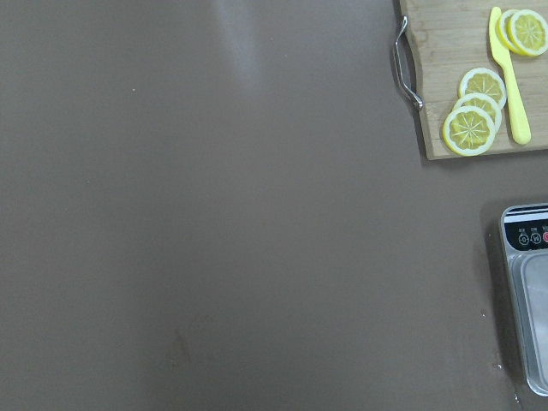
Pixel (508, 277) sits 17.1 inches from the camera.
The z-distance from the camera to pixel (143, 396) is 15.9 inches.
Pixel (128, 145) appears at a camera distance of 17.3 inches.
The estimated depth of pixel (153, 244) from the camera is 16.8 inches.
The distance between the lens and pixel (89, 28) is 17.9 inches.
The distance from pixel (98, 330) to pixel (143, 396) is 3.2 inches.
The camera's distance to pixel (454, 133) comes out to 17.6 inches.
The image puts pixel (98, 330) at a depth of 16.1 inches.
